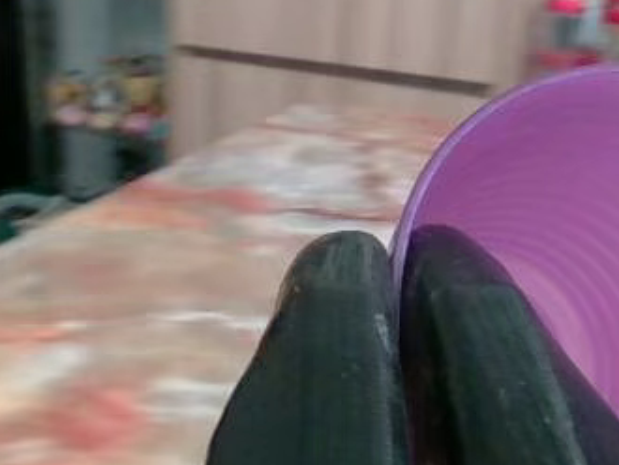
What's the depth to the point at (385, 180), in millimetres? It's 697 millimetres away.
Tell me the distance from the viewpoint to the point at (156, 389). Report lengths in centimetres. 37.2 centimetres, roughly.
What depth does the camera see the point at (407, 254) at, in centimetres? About 9.2 centimetres.
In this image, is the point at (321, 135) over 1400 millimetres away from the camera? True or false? false
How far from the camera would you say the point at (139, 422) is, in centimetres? It's roughly 34.8 centimetres from the lens.
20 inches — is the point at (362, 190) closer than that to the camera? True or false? false
